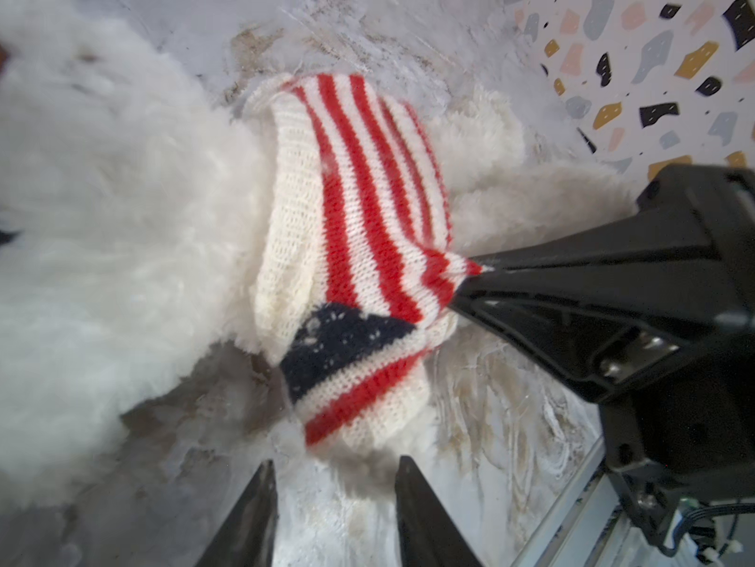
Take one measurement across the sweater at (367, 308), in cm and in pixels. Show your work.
Physical size: about 15.0 cm
Edges: (355, 75), (375, 448)
Size in pixels = sqrt((375 - 355)^2 + (448 - 75)^2) = 374 px
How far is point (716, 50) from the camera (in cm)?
42.6
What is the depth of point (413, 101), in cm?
31.2
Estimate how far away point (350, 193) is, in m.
0.115
